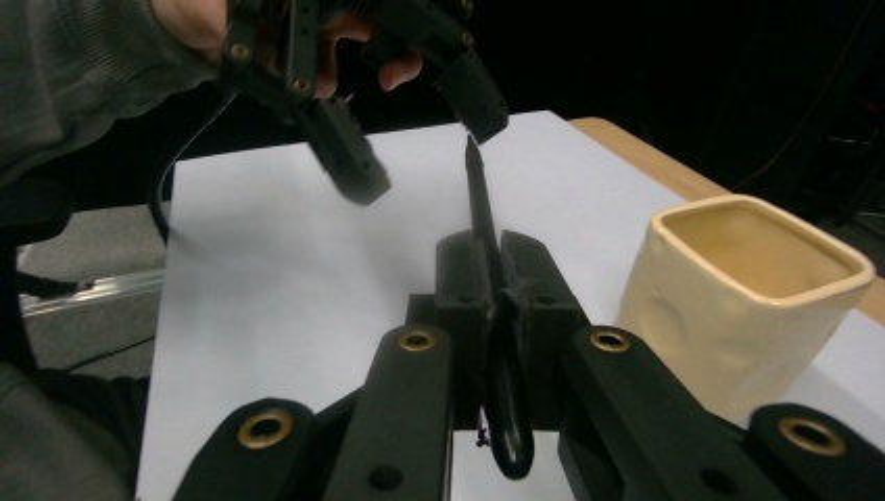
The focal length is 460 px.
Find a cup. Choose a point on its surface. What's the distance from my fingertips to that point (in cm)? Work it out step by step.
Where the fingertips would meet: at (477, 276), depth ≈ 11.2 cm
Cup: at (756, 303), depth ≈ 19.6 cm
Ahead = object depth − fingertip depth = 19.6 − 11.2 = 8.4 cm
Right of the fingertips ≈ 12.8 cm
Down from the fingertips ≈ 1.7 cm
Distance = √(ahead² + right² + down²) = √(8.4² + 12.8² + 1.7²) = 15.4 cm
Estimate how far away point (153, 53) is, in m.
0.246
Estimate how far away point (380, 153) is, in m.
0.554
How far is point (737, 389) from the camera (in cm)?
23.0
